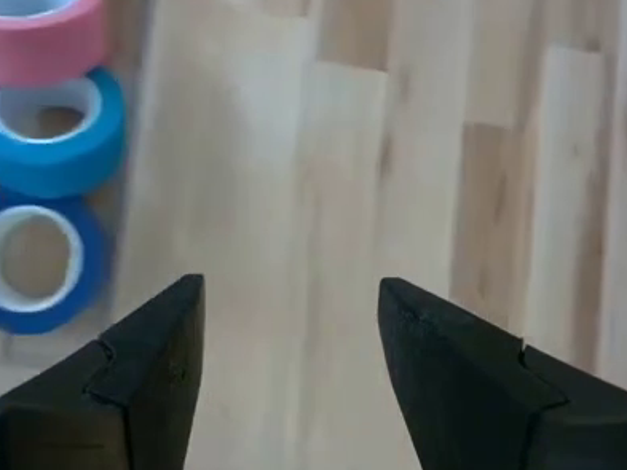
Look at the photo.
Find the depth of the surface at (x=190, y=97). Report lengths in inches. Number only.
10
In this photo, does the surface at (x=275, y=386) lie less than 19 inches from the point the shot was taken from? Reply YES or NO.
YES
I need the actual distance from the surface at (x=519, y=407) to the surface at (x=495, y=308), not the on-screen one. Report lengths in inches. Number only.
9
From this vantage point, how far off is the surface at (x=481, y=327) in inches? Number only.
3
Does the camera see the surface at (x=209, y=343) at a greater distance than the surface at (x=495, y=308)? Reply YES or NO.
NO
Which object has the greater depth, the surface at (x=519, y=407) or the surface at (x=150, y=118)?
surface at (x=150, y=118)
